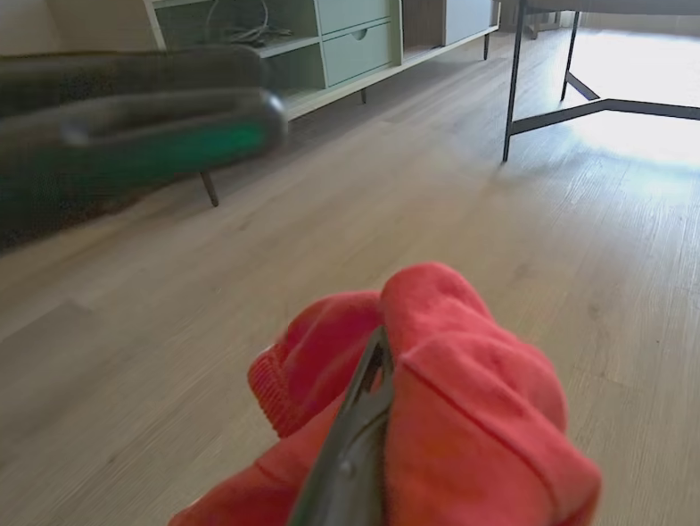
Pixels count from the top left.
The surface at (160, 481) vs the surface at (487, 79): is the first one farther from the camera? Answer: Nope
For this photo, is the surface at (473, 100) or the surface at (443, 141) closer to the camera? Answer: surface at (443, 141)
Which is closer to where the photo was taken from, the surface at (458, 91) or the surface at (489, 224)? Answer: surface at (489, 224)
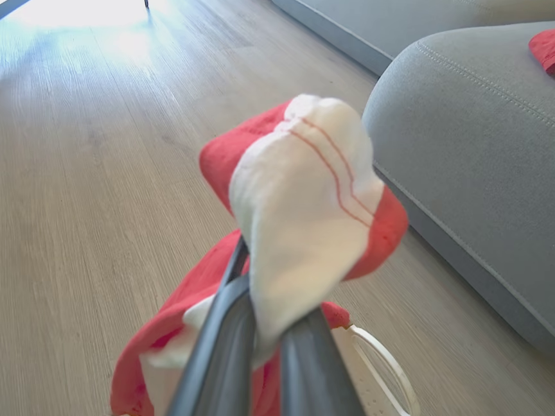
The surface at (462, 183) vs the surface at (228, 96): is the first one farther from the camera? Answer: Nope
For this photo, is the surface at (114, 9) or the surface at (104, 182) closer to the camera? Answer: surface at (104, 182)
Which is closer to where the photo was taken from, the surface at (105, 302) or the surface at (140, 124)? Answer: surface at (105, 302)
